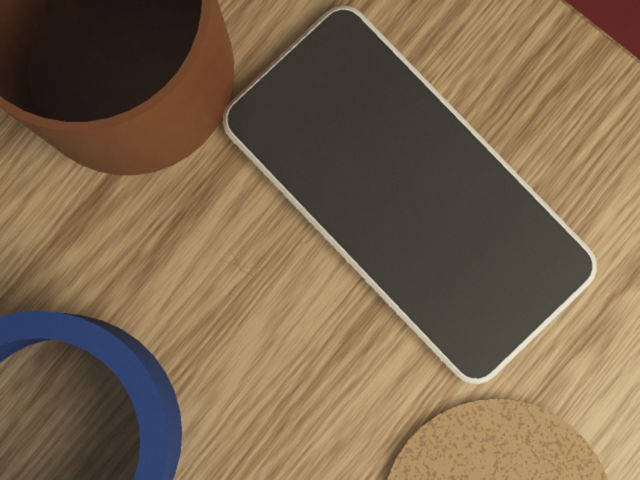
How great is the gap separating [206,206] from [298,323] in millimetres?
60

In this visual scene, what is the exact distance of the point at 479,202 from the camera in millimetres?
525

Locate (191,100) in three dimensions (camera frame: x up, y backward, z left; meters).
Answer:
(0.049, -0.460, 0.045)

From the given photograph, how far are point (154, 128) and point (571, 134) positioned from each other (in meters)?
0.179

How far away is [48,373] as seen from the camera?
52.9 cm

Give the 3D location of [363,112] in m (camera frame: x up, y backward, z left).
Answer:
(0.051, -0.529, -0.017)

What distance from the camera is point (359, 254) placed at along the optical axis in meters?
0.524

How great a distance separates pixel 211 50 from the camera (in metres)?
0.449

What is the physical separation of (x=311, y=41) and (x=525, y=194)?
0.105m

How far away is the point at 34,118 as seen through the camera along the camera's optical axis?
1.397ft

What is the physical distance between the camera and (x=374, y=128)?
52.8cm

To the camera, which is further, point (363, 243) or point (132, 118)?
point (363, 243)

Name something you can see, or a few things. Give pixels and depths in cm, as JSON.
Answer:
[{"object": "phone", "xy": [409, 194], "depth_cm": 52.6}]

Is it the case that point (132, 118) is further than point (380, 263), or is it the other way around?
point (380, 263)

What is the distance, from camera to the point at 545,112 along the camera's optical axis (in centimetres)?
53.7

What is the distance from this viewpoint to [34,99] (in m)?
0.534

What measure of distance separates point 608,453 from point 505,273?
8.3 centimetres

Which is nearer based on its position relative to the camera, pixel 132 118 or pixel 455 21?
pixel 132 118
